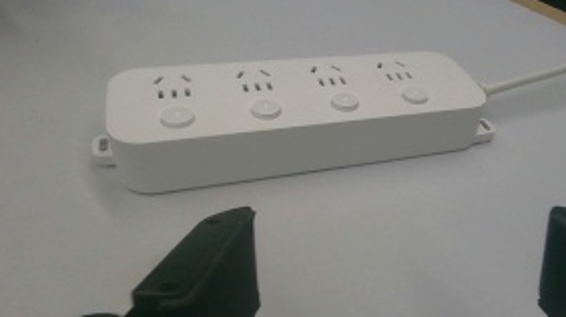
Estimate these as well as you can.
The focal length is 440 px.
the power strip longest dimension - 193 mm
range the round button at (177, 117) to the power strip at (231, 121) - 25 mm
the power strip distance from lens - 211 mm
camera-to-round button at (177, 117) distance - 205 mm
